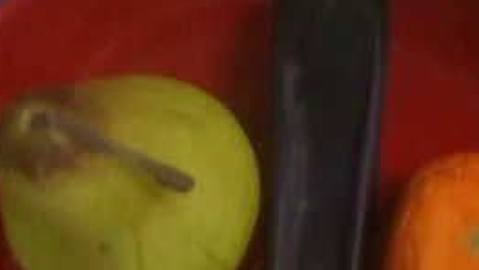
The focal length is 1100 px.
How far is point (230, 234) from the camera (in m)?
0.317
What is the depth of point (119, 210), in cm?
29.3
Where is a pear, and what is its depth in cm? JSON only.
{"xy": [126, 177], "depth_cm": 28.9}
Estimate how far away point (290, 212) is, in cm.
33.0
